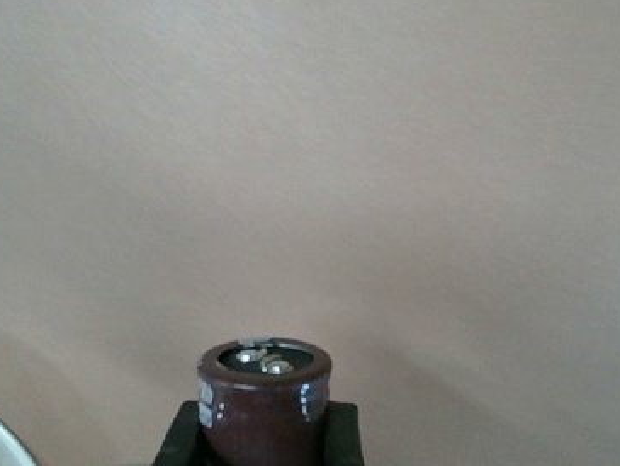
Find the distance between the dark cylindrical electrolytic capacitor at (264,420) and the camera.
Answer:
13.9cm.
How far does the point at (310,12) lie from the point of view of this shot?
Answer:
22.7cm.
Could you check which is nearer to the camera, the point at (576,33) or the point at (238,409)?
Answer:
The point at (238,409).
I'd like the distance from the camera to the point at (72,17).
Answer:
23.7cm.
